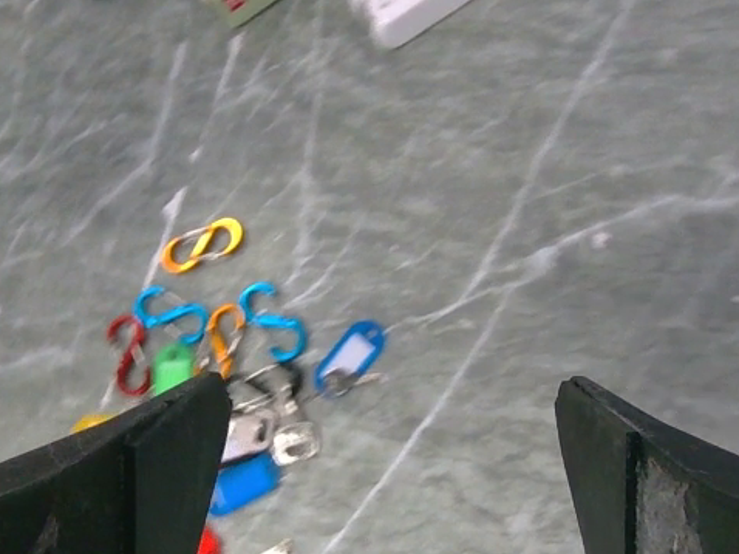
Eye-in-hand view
(1) Need the left-right offset of the red clip @ column 133, row 358 wrt the fingertips. [meters]
Solution: 0.167 m to the left
(2) If the end effector travels 0.17 m straight along where it's pointed, does it stop short of the red clip @ column 133, row 358?
Solution: No
